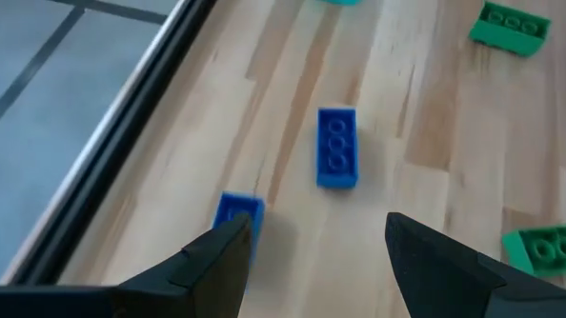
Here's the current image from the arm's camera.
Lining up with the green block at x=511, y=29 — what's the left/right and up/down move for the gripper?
7.6 in to the right / 3.4 in up.
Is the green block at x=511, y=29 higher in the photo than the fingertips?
Yes.
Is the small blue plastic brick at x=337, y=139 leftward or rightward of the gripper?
Right.
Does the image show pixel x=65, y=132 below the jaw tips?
No.
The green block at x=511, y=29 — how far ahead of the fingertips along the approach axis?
8.9 in.
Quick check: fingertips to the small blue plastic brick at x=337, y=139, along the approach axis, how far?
5.9 in.
